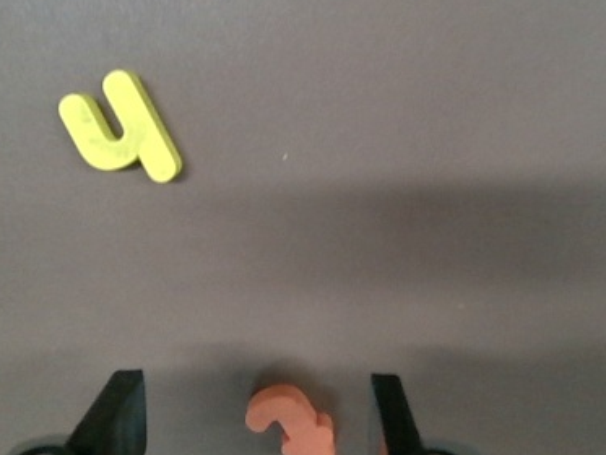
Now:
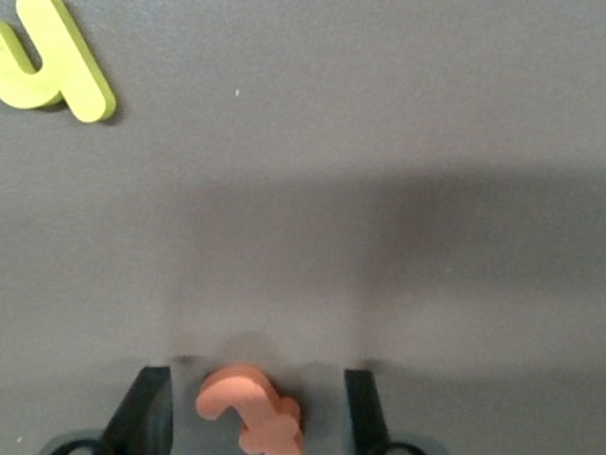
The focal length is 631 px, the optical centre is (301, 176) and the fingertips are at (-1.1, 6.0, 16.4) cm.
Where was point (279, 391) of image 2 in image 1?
[317, 408]
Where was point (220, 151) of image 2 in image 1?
[269, 205]
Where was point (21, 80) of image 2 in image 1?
[105, 146]
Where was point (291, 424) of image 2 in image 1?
[327, 435]
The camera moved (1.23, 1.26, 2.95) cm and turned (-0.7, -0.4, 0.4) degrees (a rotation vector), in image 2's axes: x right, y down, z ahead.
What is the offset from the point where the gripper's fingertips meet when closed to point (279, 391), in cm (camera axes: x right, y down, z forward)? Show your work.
Same point in image 1: (317, 408)
Lens distortion: small
Without the rotation = (317, 408) rotated by (0.7, 0.4, -0.4) degrees = (323, 399)
Disparity in x = 323 − 279 = 44 px
Pixels from centre = 323 − 301 = 22 px
Depth = (focal length × move right − pixels from centre × move ahead) / disparity = (631 × 1.23 − 22 × 2.95) / 44 = (776.13 − 64.9) / 44 = 711.23 / 44 = 16.2 cm
Right of the camera = (x − centre x) × depth / focal length = (279 − 301) × 16.2 / 631 = -0.6 cm
Down from the camera = (y − centre y) × depth / focal length = (391 − 176) × 16.2 / 631 = 5.5 cm
From the fingertips = (right, down, depth) − fingertips = (-0.6, 5.5, 16.2) − (-1.1, 6.0, 16.4) = (0.5, -0.5, -0.2) cm
Between the fingers? yes
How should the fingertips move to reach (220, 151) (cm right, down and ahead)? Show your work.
Same point in image 1: (269, 205)
Lens distortion: small
Without the rotation = (269, 205) rotated by (0.7, 0.4, -0.4) degrees = (274, 197)
Disparity in x = 274 − 220 = 54 px
Pixels from centre = 274 − 301 = -27 px
Depth = (focal length × move right − pixels from centre × move ahead) / disparity = (631 × 1.23 − (-27) × 2.95) / 54 = (776.13 − (-79.65)) / 54 = 855.78 / 54 = 15.8 cm
Right of the camera = (x − centre x) × depth / focal length = (220 − 301) × 15.8 / 631 = -2.0 cm
Down from the camera = (y − centre y) × depth / focal length = (151 − 176) × 15.8 / 631 = -0.6 cm
From the fingertips = (right, down, depth) − fingertips = (-2.0, -0.6, 15.8) − (-1.1, 6.0, 16.4) = (-0.9, -6.6, -0.6) cm
Between the fingers? no
